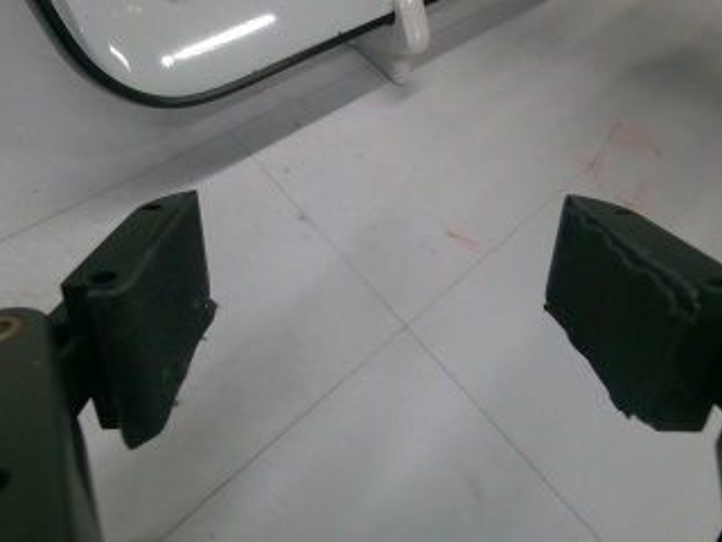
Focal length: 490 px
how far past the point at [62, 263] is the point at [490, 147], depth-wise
Around 6.4 cm
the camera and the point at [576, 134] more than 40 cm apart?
Nope
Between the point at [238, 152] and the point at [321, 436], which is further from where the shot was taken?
The point at [238, 152]
